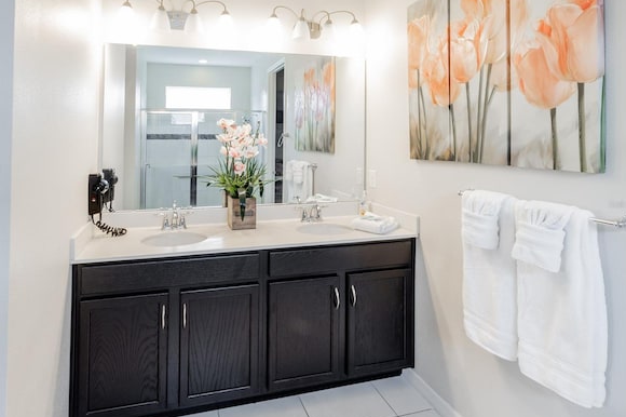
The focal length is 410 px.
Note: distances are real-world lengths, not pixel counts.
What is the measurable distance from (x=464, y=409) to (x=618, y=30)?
5.39 ft

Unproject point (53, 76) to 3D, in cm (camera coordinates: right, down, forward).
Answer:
(-91, -47, 141)

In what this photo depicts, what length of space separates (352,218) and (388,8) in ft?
4.36

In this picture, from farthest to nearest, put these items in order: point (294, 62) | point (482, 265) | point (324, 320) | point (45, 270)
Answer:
point (294, 62), point (324, 320), point (482, 265), point (45, 270)

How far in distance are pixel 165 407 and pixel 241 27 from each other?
2176 millimetres

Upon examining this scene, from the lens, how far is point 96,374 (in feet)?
5.93

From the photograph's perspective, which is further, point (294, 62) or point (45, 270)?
point (294, 62)

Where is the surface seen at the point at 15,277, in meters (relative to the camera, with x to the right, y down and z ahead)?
(-0.82, 0.19, 1.10)

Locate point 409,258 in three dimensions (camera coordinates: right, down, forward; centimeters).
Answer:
(54, 28, 230)

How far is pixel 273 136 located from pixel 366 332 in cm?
133

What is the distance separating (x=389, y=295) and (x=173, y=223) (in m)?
1.32

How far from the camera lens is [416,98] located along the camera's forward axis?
2.17 metres

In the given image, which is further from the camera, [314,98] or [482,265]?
[314,98]

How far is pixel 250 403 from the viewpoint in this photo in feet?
7.00

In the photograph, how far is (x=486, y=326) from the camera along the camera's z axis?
5.35 ft

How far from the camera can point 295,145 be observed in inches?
107

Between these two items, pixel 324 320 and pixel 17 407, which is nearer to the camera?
pixel 17 407

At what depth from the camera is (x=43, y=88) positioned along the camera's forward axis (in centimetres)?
131

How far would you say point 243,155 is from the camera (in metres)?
2.49

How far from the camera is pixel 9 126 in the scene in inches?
41.3

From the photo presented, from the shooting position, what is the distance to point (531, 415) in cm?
157

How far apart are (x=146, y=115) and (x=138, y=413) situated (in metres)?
1.61

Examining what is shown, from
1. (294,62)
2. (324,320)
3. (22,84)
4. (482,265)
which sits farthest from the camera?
(294,62)
